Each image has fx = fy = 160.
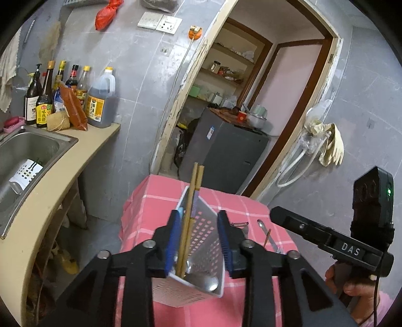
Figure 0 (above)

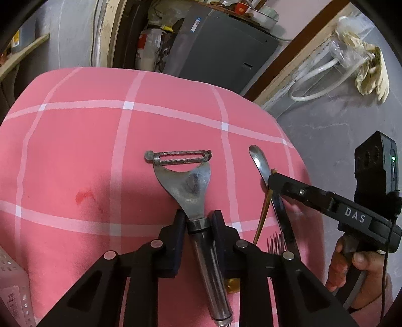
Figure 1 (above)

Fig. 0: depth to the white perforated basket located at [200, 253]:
8.7 inches
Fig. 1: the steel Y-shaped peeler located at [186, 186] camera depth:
4.8 inches
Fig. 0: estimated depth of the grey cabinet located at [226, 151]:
47.2 inches
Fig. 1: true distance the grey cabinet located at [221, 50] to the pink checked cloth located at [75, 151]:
35.9 inches
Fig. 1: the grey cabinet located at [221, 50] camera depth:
25.9 inches
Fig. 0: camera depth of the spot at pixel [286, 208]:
35.4 inches
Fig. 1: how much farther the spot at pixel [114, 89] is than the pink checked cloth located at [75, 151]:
1.1 inches
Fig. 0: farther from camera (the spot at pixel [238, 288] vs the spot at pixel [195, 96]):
the spot at pixel [195, 96]
